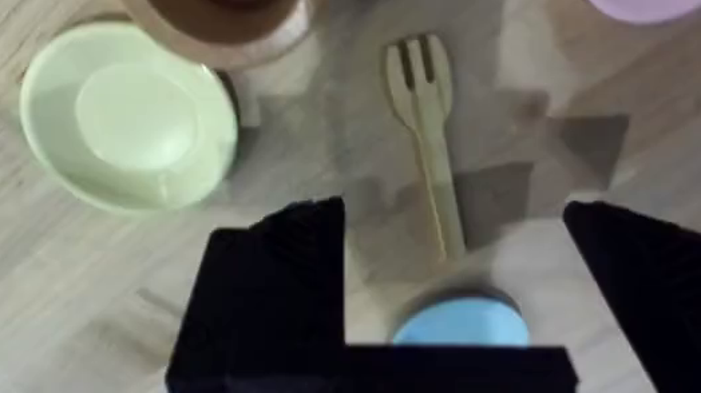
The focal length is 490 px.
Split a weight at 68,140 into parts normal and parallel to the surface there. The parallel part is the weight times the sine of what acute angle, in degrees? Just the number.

28

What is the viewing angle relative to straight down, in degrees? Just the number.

31

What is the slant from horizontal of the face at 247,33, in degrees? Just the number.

86

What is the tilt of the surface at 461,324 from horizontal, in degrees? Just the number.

10

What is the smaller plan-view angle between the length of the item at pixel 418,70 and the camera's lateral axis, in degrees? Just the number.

73

